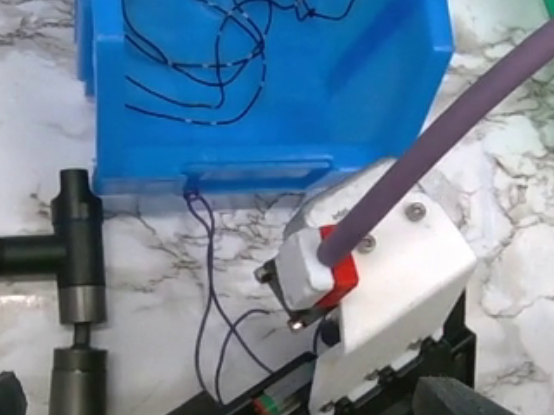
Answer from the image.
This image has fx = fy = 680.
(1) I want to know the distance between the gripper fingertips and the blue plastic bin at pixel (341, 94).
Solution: Around 27.2 centimetres
